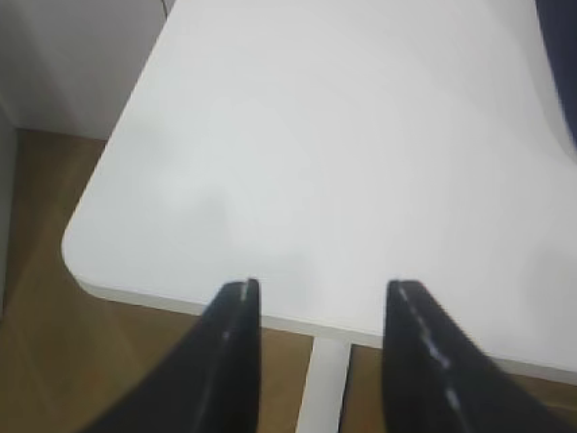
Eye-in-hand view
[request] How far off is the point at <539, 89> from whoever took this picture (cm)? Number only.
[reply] 39.6
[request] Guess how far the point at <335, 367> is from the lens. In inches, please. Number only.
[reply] 37.6
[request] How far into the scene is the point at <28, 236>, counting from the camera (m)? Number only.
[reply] 1.217
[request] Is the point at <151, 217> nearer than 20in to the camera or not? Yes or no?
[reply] Yes
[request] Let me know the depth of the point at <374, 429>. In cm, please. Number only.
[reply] 93.4
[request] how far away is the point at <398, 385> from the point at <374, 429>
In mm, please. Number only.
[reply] 874
